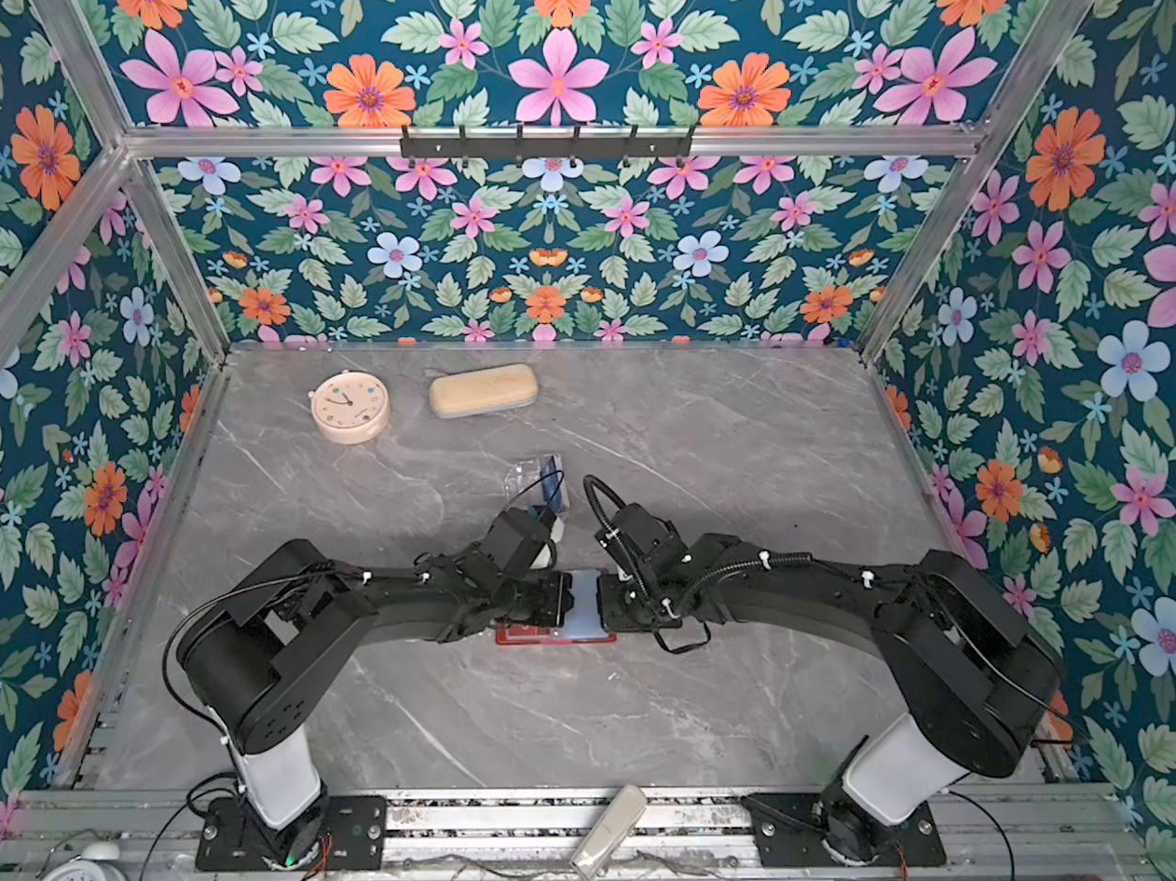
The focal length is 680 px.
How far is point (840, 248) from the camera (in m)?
1.11
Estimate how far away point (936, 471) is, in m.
1.10
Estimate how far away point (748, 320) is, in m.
1.23
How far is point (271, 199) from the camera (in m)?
1.04
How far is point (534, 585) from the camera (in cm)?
81.8
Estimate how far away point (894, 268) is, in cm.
113.6
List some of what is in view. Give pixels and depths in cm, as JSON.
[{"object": "white remote control", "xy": [611, 831], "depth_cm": 72.1}, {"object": "pink round clock", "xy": [350, 407], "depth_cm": 111.6}]
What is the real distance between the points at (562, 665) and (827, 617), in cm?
42.1
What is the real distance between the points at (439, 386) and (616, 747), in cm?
58.9
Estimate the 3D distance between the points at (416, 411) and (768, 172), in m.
0.66
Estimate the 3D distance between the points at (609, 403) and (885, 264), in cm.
51.2
